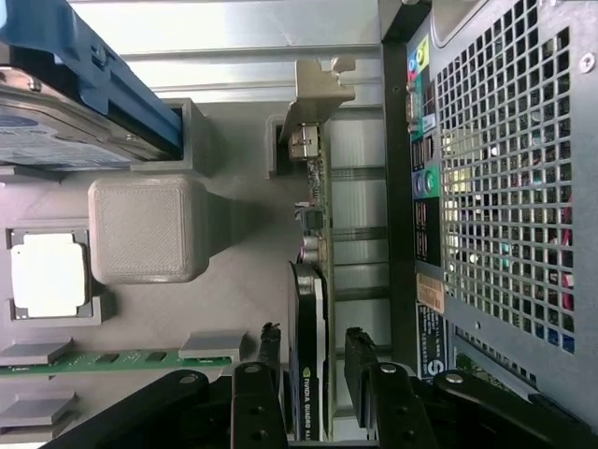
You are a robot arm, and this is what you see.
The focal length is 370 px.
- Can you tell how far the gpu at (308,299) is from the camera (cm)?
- That's 16.1cm.
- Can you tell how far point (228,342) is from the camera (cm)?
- That's 22.5cm.
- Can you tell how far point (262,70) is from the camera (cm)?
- That's 23.8cm.
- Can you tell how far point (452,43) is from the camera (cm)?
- That's 16.7cm.
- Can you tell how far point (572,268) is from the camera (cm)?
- That's 10.1cm.
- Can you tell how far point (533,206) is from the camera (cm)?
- That's 11.7cm.
